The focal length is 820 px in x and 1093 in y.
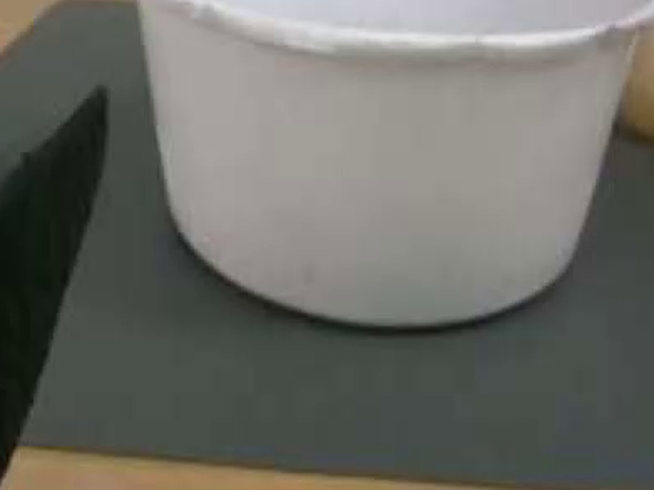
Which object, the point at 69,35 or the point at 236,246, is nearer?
the point at 236,246

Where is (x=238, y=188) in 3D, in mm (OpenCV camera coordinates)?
(-30, -15, 274)

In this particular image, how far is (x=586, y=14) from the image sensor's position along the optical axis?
35.5 centimetres

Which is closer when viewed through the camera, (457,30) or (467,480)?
(467,480)

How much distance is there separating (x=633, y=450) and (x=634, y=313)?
67 mm

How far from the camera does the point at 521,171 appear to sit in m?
0.27

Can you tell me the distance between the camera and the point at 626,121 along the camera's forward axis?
43.5cm

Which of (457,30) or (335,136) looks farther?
(457,30)

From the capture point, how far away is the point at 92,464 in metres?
0.24

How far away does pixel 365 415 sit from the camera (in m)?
0.26

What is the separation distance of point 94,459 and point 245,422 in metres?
0.04

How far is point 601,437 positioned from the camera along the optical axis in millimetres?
254

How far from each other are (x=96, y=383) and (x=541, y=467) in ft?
0.46

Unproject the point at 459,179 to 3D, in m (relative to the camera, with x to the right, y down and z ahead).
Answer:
(0.043, -0.016, 0.258)

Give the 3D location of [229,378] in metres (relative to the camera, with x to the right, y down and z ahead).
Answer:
(-0.031, 0.032, 0.268)

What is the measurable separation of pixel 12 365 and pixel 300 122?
158mm

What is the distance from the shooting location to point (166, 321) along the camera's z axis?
287 millimetres

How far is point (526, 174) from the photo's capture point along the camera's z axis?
268 mm

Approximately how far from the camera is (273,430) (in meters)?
0.25

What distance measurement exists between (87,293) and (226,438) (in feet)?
0.27
